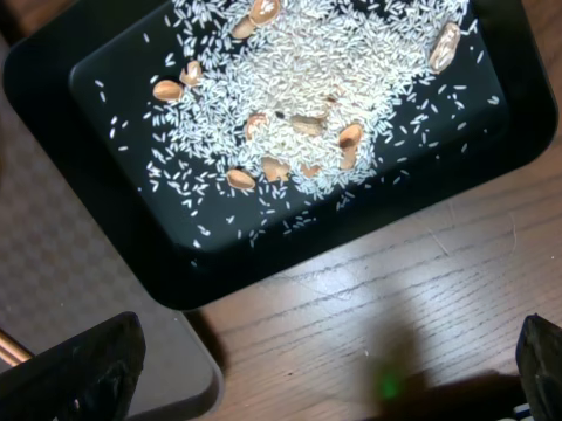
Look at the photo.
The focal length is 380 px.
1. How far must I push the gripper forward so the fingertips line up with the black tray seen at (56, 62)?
I'd say 7.0 in.
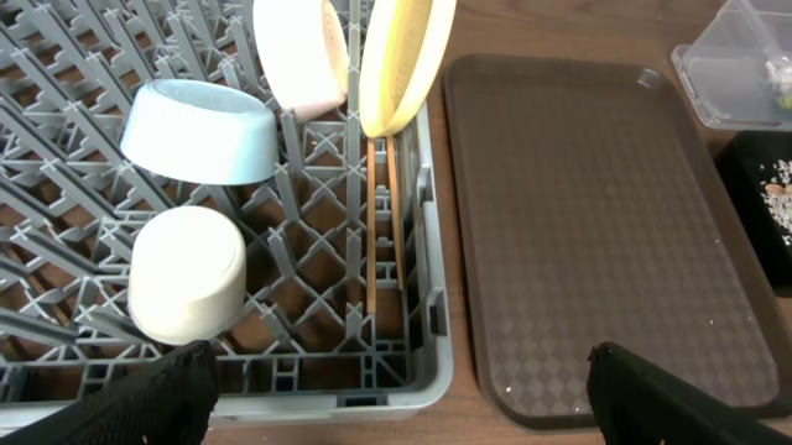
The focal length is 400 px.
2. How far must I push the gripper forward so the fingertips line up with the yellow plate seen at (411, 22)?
I'd say 10.1 in.
